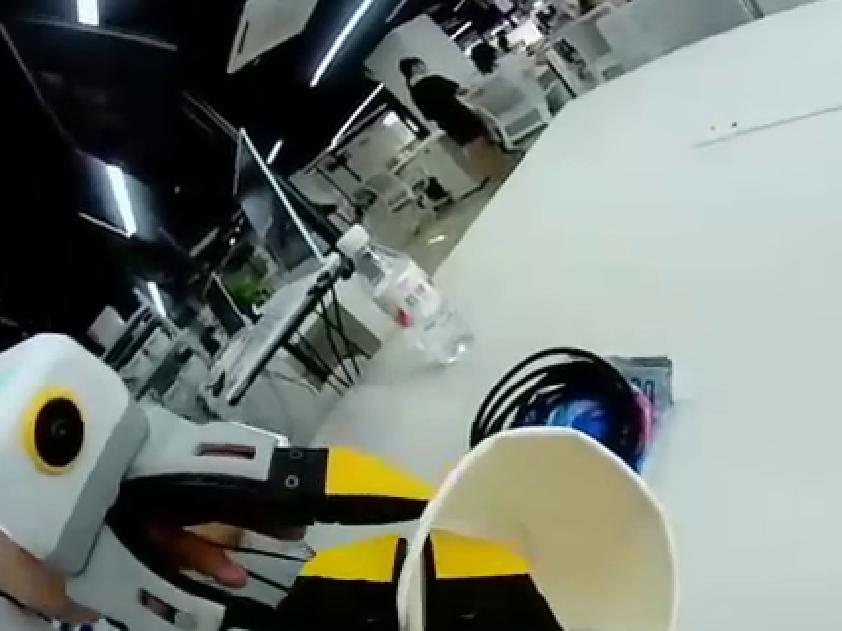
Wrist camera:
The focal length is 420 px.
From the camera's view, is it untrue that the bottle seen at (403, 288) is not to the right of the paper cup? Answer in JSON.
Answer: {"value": "no"}
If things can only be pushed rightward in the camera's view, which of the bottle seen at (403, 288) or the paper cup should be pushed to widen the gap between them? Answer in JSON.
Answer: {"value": "the paper cup"}
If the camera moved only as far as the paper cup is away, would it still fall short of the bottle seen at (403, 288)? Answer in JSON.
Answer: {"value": "yes"}
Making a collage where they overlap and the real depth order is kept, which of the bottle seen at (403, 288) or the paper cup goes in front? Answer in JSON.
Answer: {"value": "the paper cup"}
